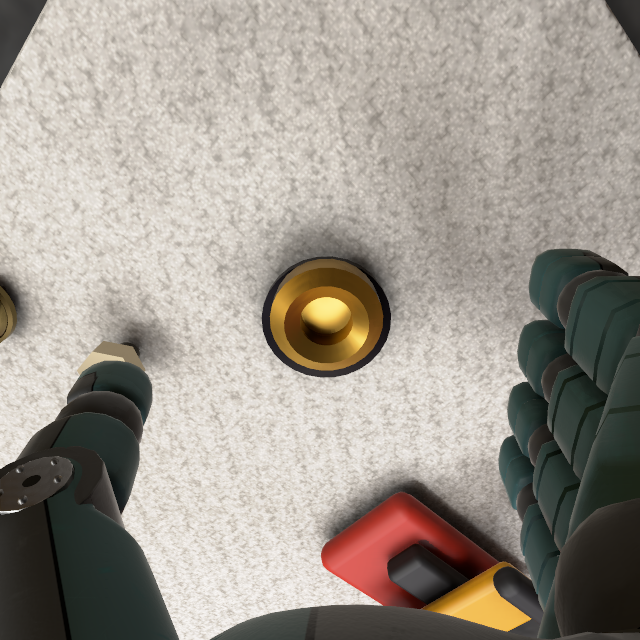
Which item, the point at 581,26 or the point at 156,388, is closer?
the point at 581,26

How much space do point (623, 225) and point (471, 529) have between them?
26.7cm

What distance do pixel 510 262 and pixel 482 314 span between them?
3.7 centimetres

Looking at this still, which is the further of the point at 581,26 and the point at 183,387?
the point at 183,387

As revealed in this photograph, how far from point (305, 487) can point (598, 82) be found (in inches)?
12.99

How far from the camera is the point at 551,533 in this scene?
5.13 inches

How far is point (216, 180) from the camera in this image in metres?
0.24

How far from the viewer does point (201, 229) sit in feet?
0.82

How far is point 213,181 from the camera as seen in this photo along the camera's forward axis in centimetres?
23.9

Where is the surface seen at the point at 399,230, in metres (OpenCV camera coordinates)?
(0.048, -0.054, 0.250)

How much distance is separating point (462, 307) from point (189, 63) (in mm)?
212

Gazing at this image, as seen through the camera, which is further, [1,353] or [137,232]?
[1,353]

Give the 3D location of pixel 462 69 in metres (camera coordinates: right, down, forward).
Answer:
(0.074, -0.131, 0.215)

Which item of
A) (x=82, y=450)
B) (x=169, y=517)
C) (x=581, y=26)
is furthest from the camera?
(x=169, y=517)

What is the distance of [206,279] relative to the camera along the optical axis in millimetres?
263

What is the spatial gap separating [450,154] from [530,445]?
0.16 metres

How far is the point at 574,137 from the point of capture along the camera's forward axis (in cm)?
22.8

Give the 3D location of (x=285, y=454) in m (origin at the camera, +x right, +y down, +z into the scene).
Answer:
(-0.027, 0.106, 0.323)

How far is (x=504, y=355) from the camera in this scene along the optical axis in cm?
28.5

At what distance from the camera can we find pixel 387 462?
326mm

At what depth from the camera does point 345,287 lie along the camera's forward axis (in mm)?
232

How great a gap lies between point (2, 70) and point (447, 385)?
33.3 centimetres

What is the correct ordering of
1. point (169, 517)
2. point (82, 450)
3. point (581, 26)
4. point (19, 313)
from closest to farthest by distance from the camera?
point (82, 450)
point (581, 26)
point (19, 313)
point (169, 517)
